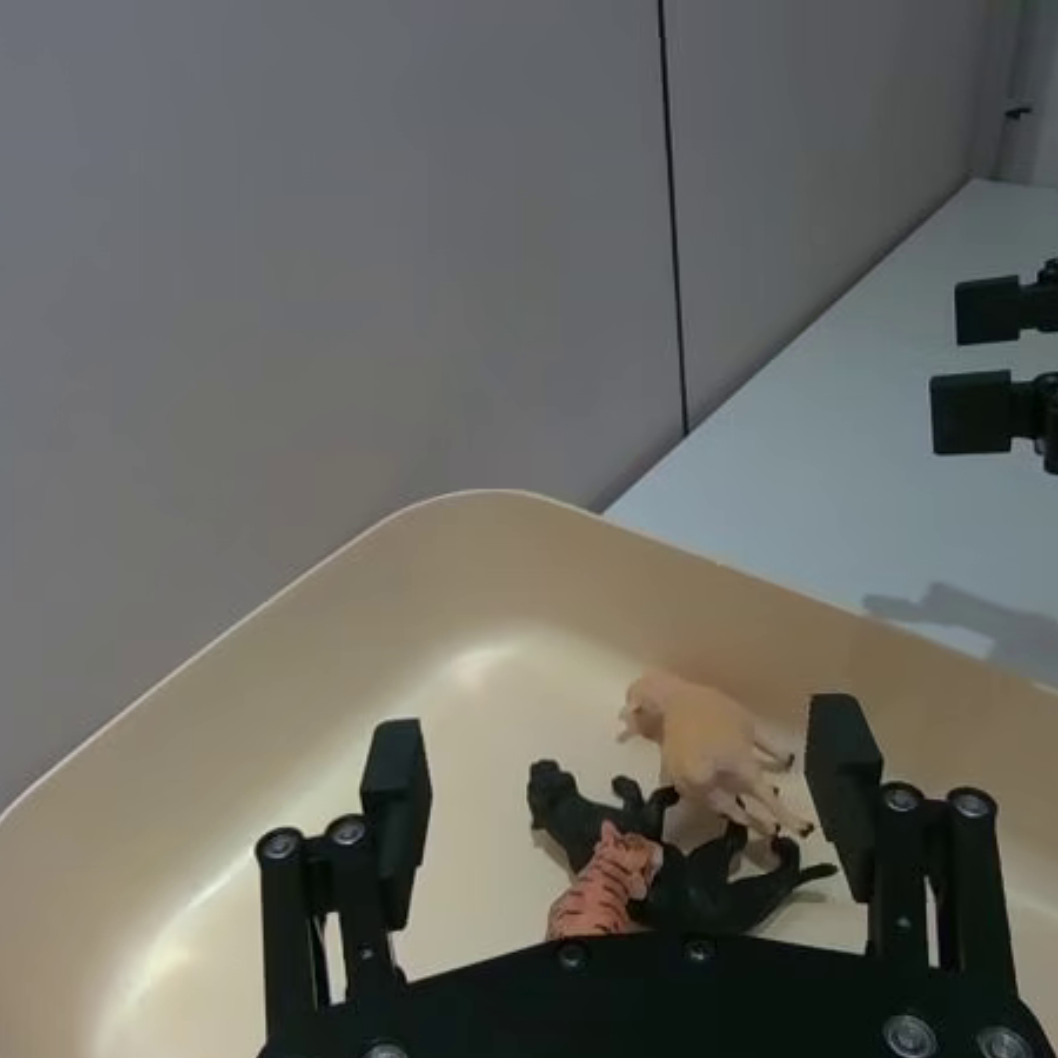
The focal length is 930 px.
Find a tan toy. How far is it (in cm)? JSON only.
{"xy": [706, 739], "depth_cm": 30.3}
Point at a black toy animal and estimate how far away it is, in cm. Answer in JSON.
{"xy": [692, 899], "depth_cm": 29.4}
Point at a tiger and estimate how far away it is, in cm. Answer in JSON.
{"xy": [624, 864], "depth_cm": 28.5}
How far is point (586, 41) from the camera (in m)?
0.366
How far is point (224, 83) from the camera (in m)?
0.257
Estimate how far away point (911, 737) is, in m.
0.318
